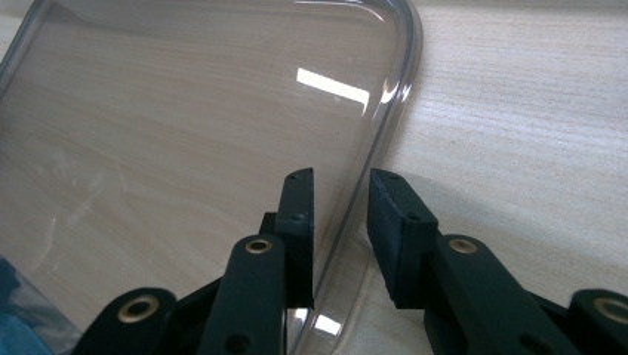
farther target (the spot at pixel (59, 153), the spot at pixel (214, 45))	The spot at pixel (59, 153)
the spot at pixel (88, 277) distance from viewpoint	0.159m
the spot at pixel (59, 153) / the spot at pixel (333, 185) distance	0.183m
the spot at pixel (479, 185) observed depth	0.102m
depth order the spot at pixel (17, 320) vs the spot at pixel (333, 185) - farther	The spot at pixel (17, 320)
